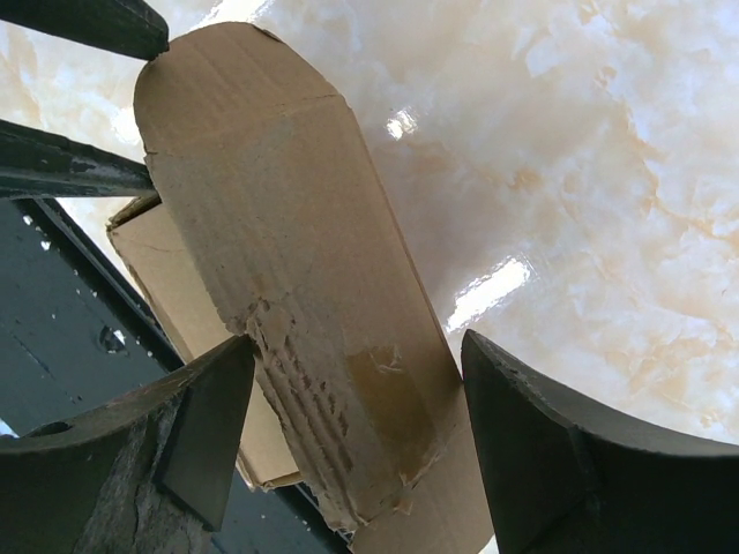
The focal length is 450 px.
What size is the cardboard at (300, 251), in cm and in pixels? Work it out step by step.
Actual size ≈ 13.8 cm
Edges: (199, 29), (409, 490)
Apparent size = sqrt((409 - 199)^2 + (490 - 29)^2) = 507 px
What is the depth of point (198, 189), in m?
0.101
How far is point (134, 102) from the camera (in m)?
0.105
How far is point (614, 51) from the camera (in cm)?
20.3
